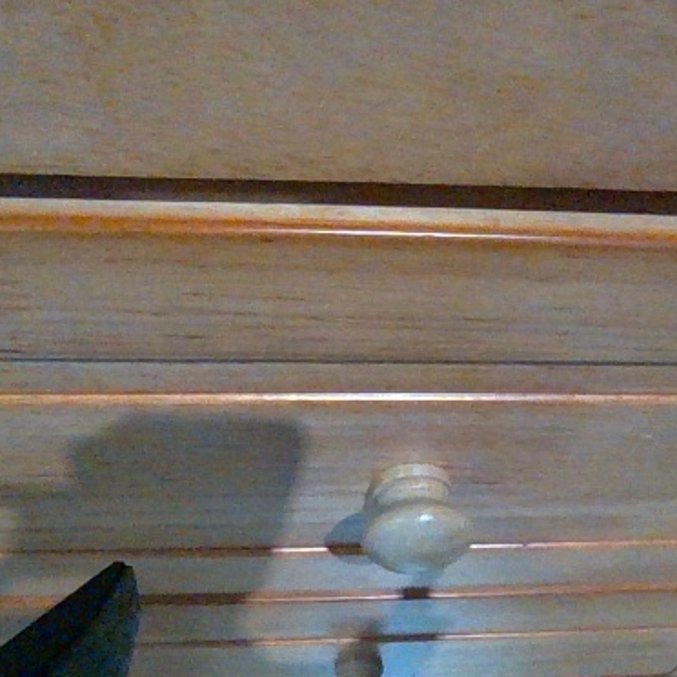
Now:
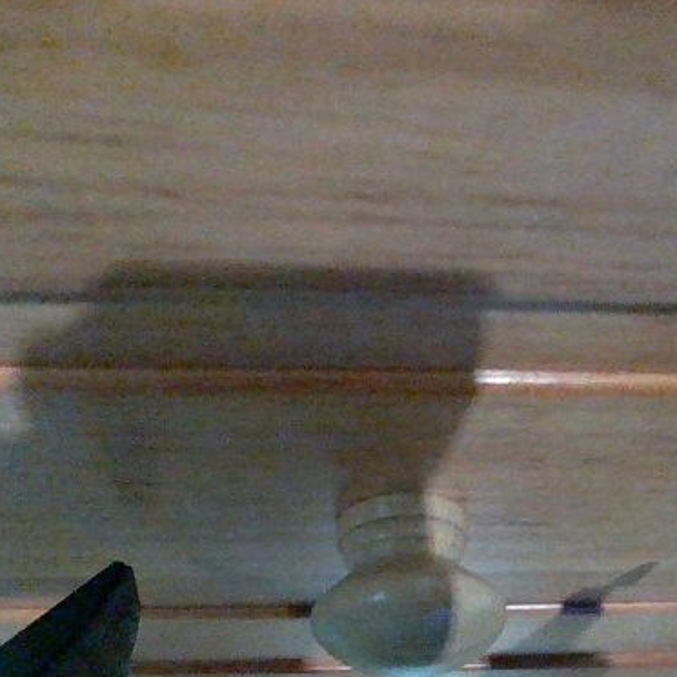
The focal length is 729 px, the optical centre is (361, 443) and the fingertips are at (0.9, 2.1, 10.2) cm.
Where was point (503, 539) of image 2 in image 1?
[473, 493]
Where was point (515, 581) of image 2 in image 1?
[482, 524]
